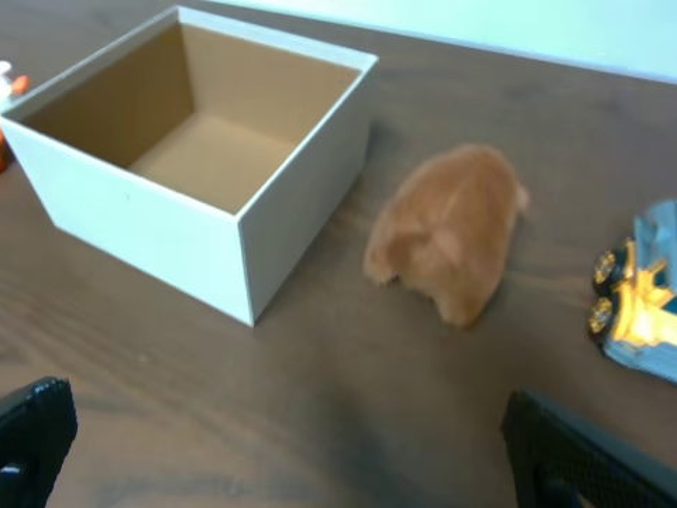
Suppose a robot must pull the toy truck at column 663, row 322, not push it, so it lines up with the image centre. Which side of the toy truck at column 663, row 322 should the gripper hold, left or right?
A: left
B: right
A
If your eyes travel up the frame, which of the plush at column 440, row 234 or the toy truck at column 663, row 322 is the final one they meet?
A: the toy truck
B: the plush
B
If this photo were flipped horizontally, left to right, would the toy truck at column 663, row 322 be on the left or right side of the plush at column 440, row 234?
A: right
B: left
B
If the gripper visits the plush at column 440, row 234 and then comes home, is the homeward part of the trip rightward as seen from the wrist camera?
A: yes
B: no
B
